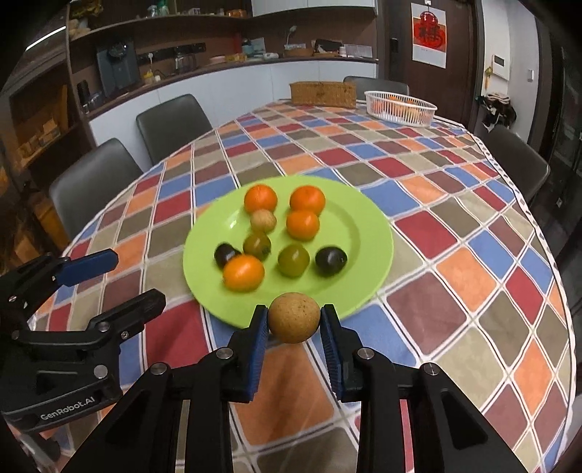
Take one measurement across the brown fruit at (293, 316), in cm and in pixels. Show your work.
Physical size ≈ 2.9 cm
Endpoints: (292, 344), (295, 292)
Apparent size = √((295 - 292)² + (344 - 292)²) = 52 px
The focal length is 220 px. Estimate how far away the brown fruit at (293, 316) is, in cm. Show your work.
Distance from the camera = focal length × physical size / apparent size = 220 × 2.9 / 52 = 12.3 cm
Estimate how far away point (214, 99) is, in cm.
105.7
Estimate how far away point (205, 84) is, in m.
0.952
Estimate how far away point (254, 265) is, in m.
0.183
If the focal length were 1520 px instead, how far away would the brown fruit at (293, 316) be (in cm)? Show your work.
Distance from the camera = focal length × physical size / apparent size = 1520 × 2.9 / 52 = 84.8 cm
